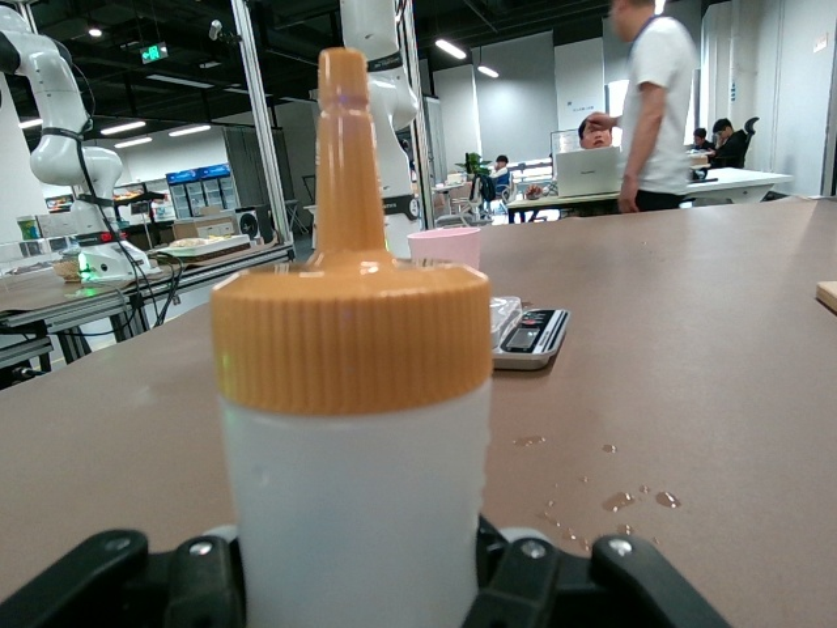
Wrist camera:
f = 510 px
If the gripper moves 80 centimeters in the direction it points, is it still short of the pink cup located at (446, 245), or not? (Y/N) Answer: N
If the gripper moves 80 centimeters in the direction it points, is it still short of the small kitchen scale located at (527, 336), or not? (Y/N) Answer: N
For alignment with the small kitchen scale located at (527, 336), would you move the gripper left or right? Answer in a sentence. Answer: To reach the small kitchen scale located at (527, 336), the hand has to go right.
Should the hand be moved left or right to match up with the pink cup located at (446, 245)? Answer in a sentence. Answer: The side of the gripper that the pink cup located at (446, 245) is on is the right.
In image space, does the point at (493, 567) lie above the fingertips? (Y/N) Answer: N.
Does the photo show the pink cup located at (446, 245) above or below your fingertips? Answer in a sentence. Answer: The pink cup located at (446, 245) appears above the fingertips in the photo.
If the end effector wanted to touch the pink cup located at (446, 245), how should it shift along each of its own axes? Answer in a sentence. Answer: Measured from the fingertips in the tool frame, the pink cup located at (446, 245) lies 38 millimeters to the right, 90 millimeters up and 340 millimeters forward.
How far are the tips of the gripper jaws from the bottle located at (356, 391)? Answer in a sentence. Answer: Right now, the bottle located at (356, 391) is 99 millimeters from the gripper tips.
